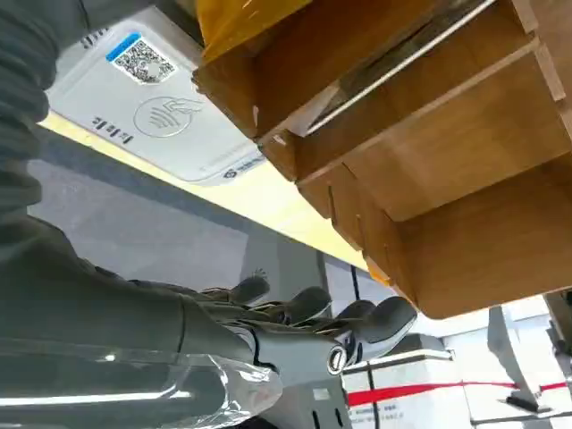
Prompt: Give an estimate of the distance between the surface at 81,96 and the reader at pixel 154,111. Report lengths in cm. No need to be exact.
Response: 3 centimetres

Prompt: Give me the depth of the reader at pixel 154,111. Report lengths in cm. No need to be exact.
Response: 21 centimetres

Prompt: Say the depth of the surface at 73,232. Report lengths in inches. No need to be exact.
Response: 71 inches

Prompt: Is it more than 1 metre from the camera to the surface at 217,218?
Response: yes

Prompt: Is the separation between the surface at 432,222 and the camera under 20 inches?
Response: yes

